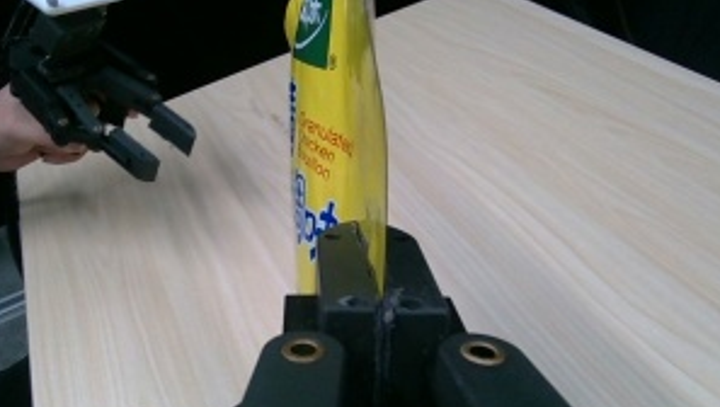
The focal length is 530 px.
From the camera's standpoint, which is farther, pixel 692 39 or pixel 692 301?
pixel 692 39

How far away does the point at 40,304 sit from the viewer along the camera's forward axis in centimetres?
38.6

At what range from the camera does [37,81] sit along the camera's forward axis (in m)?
0.348

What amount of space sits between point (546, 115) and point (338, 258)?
1.420ft

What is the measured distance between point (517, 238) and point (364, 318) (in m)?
0.326

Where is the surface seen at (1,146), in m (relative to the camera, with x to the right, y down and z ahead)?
(-0.295, -0.047, 0.407)

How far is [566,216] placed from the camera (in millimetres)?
395

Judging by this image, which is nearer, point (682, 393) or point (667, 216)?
point (682, 393)

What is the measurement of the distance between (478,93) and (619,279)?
234 mm

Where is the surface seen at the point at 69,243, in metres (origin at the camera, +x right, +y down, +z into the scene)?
(-0.252, 0.034, 0.432)

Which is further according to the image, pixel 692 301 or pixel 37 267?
pixel 37 267

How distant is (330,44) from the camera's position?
0.343 ft

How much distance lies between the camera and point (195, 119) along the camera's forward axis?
1.803 ft

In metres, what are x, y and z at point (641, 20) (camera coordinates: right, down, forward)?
(0.690, -0.451, 1.389)

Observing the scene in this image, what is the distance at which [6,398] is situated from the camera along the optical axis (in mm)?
425

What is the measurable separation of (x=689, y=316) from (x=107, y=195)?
0.463 metres

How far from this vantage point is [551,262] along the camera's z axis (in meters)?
0.367

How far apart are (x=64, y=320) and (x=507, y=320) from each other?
316 mm

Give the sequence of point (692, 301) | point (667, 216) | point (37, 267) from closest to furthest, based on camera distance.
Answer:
point (692, 301), point (667, 216), point (37, 267)

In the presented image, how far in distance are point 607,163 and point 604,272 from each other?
4.35 inches

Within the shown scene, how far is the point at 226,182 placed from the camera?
0.468 meters

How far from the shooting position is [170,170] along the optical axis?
492mm

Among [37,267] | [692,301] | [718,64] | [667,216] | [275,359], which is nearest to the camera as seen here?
[275,359]
